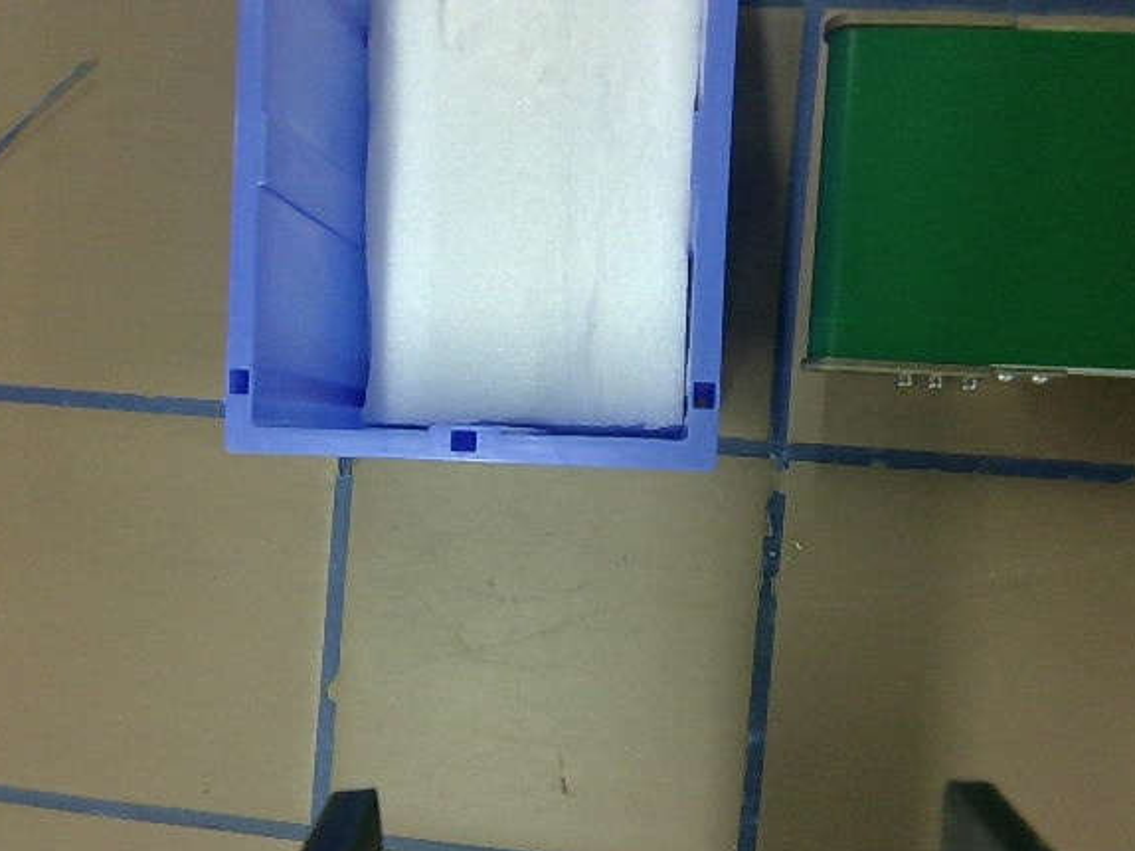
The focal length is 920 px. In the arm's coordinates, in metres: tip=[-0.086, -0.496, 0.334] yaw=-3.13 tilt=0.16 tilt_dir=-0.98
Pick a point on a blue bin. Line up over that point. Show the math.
Blue bin: pixel (297, 355)
Where the gripper would land: (666, 594)
Error right in the image ≈ -0.163 m
Error up in the image ≈ 0.122 m
Image right, in the arm's axes = (cos(yaw), sin(yaw)) = (cos(-3.13), sin(-3.13)) = (-1.000, -0.012)
Image up, in the arm's axes = (-sin(yaw), cos(yaw)) = (0.012, -1.000)
Move = error right × image right + error up × image up = -0.163 × (-1.000, -0.012) + 0.122 × (0.012, -1.000) = (0.164, -0.120) m
Target = tip + move = (-0.086, -0.496) + (0.164, -0.120) = (0.078, -0.616) m
Distance to move = √(0.164² + (-0.120)²) = 0.203 m
Lined up already (within 0.02 m)? 0.203 ≥ 0.02, so no
